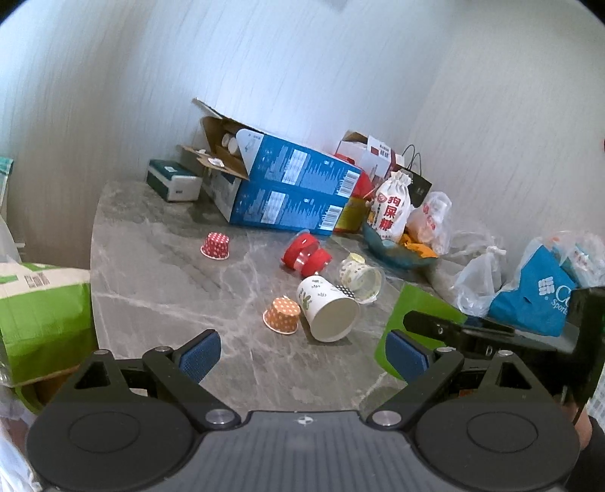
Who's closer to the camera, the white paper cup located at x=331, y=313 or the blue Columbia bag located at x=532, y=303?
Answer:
The white paper cup.
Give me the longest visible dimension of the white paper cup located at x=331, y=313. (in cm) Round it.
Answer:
~9 cm.
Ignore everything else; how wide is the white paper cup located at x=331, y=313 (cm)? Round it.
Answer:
~6 cm.
